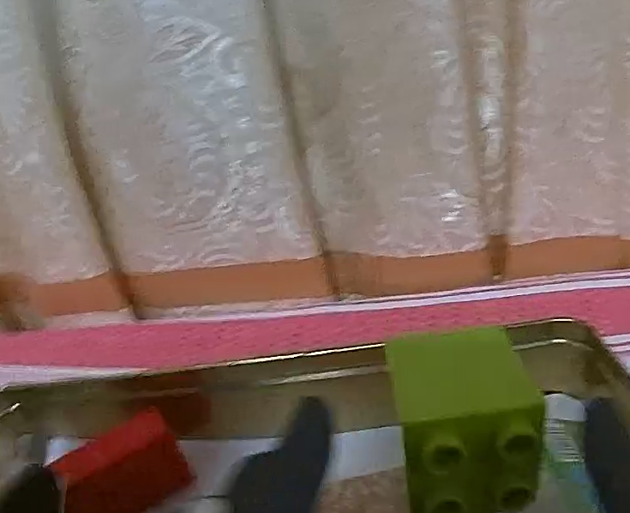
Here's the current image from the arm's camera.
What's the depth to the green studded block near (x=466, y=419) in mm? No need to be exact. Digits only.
90
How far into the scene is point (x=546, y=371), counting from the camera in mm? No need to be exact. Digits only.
211
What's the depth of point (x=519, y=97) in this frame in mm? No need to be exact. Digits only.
270
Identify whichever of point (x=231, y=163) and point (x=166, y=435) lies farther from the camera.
point (x=231, y=163)
